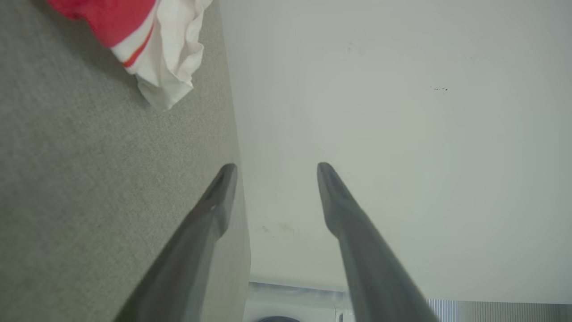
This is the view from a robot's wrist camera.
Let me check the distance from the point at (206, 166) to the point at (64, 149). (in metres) It's about 0.147 metres.
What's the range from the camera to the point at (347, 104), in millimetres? Maybe 603 millimetres.
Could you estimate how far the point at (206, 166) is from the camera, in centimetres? Estimated at 24.8 centimetres.
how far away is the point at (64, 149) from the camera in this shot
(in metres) Around 0.103 metres.
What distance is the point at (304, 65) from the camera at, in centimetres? Somewhere near 55.9 centimetres.
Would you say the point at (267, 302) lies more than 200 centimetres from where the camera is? No.
